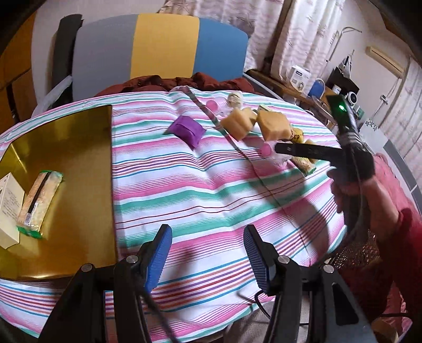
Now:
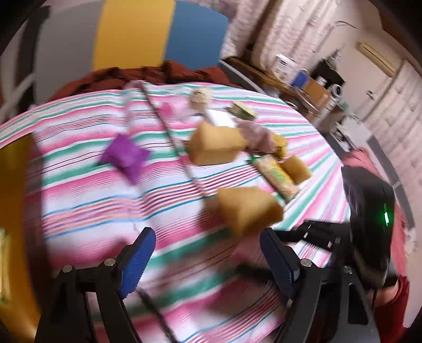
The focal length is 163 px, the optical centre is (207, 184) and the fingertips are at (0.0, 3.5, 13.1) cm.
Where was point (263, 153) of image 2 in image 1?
[286, 140]
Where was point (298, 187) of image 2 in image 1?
[314, 165]
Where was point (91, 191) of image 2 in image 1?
[161, 149]
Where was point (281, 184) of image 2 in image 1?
[300, 160]
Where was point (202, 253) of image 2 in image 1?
[249, 190]
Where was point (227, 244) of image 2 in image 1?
[266, 188]
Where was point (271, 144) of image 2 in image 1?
[291, 132]
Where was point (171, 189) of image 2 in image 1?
[222, 152]
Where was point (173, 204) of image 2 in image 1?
[225, 160]
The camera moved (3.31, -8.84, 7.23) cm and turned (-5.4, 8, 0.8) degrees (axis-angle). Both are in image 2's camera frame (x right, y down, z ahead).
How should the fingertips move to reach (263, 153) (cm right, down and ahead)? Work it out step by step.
In image 1: (286, 140)
Lens distortion: too large to triangulate
Estimated depth ≈ 31.6 cm
Right of the camera ≈ 11.7 cm
Down from the camera ≈ -6.4 cm
From the fingertips = (right, down, depth) - fingertips = (11.7, -6.4, 31.6) - (0.0, 3.5, 13.1) = (11.7, -9.9, 18.5) cm
Would closing now pinch that exact spot? no
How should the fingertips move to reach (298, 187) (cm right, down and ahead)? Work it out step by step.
In image 1: (314, 165)
Lens distortion: too large to triangulate
Estimated depth ≈ 28.8 cm
Right of the camera ≈ 18.4 cm
Down from the camera ≈ 0.6 cm
From the fingertips = (right, down, depth) - fingertips = (18.4, 0.6, 28.8) - (0.0, 3.5, 13.1) = (18.4, -2.9, 15.7) cm
Would closing now pinch that exact spot? no
